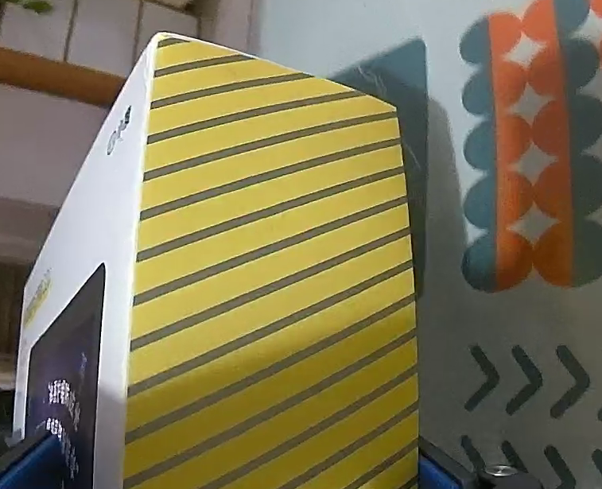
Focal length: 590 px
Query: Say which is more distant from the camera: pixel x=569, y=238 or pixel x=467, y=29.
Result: pixel x=467, y=29
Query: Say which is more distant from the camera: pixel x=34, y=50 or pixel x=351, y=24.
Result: pixel x=34, y=50
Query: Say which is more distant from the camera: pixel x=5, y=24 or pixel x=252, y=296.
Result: pixel x=5, y=24
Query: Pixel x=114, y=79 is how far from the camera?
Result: 78.2 inches
